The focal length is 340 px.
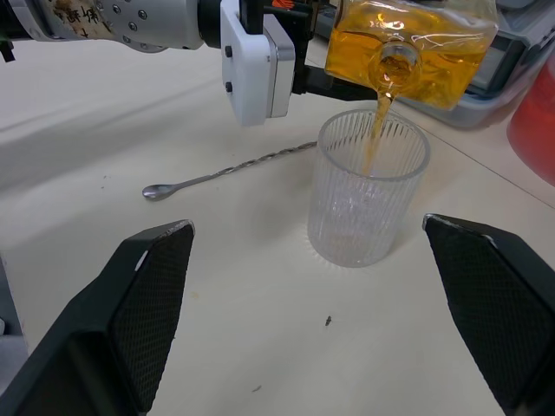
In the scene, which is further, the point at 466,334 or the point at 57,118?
the point at 57,118

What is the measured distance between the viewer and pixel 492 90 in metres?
0.339

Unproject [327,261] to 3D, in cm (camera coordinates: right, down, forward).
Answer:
(3.7, 4.3, 25.9)

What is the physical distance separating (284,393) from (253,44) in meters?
0.188

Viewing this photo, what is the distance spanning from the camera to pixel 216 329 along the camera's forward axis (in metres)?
0.219

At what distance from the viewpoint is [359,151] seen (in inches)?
9.58

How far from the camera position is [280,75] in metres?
0.170

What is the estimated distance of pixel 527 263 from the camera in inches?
2.67

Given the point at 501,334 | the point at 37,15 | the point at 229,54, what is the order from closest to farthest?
the point at 501,334, the point at 229,54, the point at 37,15

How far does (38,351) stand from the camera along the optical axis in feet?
0.178

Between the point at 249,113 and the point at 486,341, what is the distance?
5.81 inches

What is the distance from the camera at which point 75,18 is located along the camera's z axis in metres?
0.218

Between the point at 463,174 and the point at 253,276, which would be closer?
the point at 253,276

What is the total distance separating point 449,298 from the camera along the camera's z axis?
0.091 meters

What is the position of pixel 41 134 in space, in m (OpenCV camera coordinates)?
(-0.239, -0.070, 0.341)

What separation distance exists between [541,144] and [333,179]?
23.1 cm
